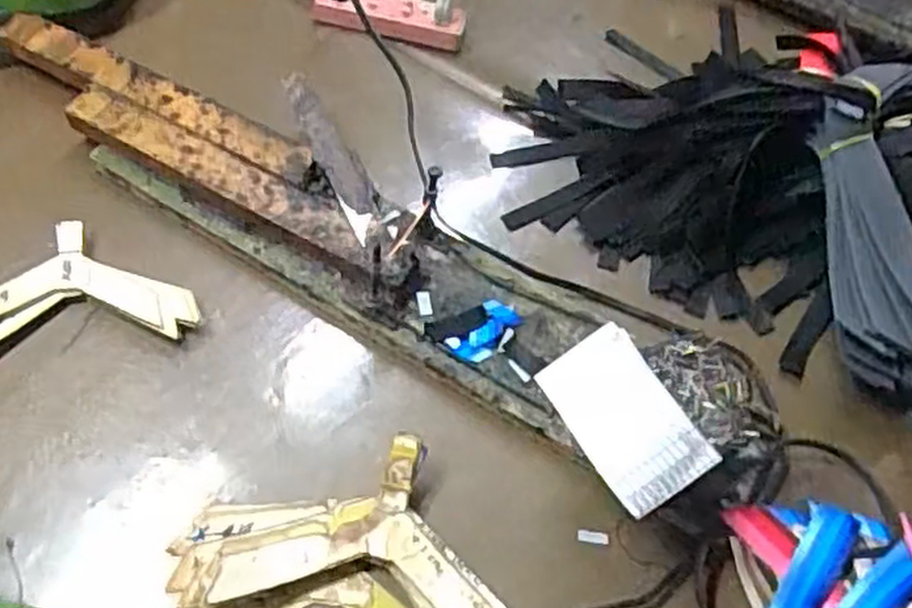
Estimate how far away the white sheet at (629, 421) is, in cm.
48.0
